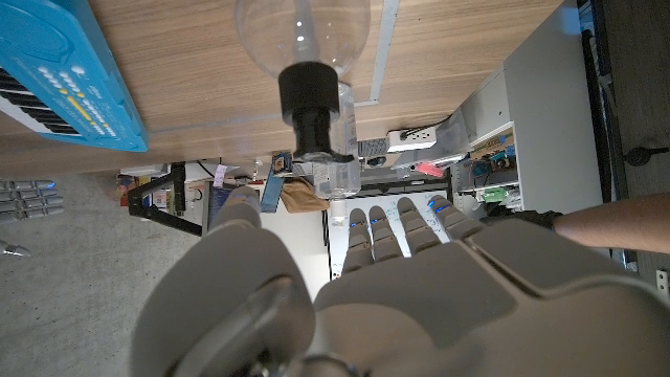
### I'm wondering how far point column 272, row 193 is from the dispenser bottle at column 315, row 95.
about 1.24 m

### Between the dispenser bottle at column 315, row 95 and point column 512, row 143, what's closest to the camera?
the dispenser bottle at column 315, row 95

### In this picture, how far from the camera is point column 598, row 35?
about 1.35 m

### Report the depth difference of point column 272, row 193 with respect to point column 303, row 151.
about 1.19 m

